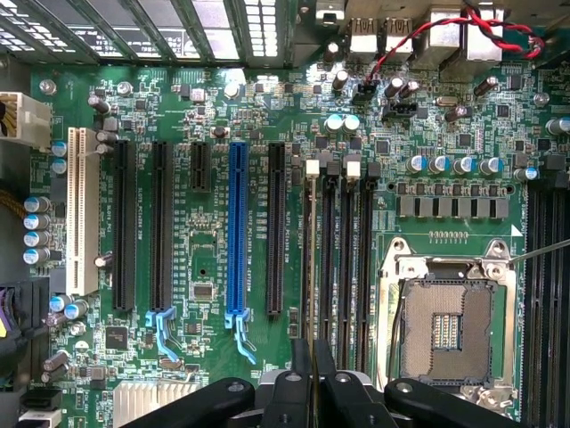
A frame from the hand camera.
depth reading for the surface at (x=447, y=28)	16.5 cm
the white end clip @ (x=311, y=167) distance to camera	17.4 cm
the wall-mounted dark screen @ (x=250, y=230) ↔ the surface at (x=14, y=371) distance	wall-mounted dark screen not visible
